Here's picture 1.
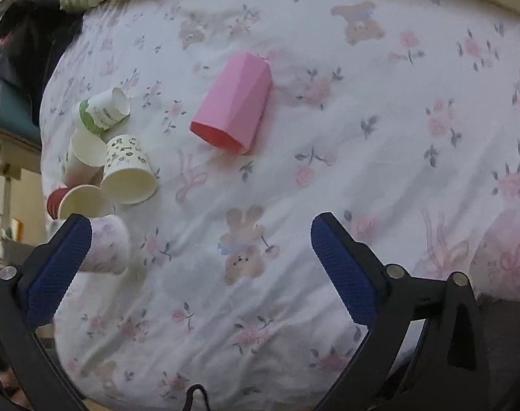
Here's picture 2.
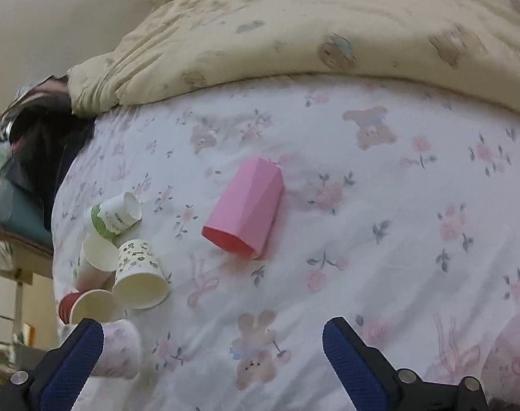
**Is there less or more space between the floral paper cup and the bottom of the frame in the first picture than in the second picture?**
more

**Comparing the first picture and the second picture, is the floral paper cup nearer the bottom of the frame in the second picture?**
yes

